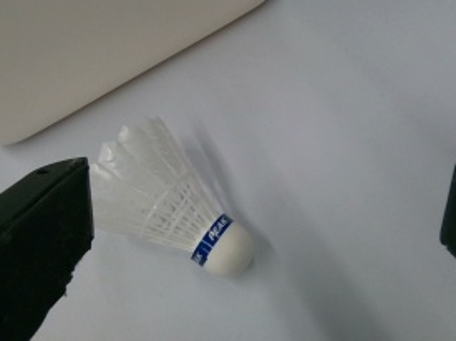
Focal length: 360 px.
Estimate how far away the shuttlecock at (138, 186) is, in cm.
18.2
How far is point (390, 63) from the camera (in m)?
0.21
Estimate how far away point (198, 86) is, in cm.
23.4
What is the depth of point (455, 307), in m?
0.15
